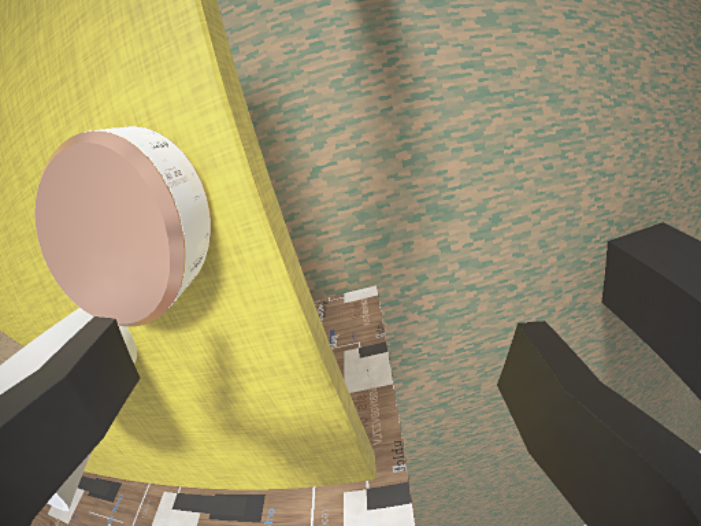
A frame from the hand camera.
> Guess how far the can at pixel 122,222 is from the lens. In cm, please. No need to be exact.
roughly 10 cm
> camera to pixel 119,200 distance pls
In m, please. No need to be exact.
roughly 0.10 m
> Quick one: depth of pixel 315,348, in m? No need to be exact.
roughly 0.17 m
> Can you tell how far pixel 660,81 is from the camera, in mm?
roughly 640 mm
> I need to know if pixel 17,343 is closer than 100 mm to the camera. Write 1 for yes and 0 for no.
0
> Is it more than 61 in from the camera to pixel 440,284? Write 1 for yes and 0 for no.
0
